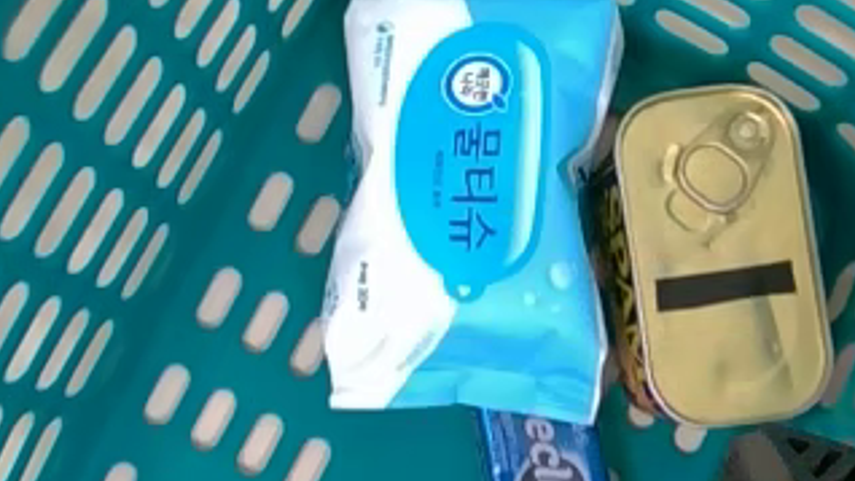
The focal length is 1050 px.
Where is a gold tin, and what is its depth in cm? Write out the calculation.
Location: (708, 248)
Opposite edges: (683, 93), (734, 422)
Span in the image = √((734 - 683)² + (422 - 93)²) = 333 px
True span ≈ 9.9 cm
Depth = focal length × true span / span in the image = 1050 × 9.9 / 333 = 31.2 cm
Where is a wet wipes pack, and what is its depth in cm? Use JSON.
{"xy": [463, 288], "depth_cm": 30.3}
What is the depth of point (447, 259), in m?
0.303
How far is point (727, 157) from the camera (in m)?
0.313
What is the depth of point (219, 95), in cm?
31.2
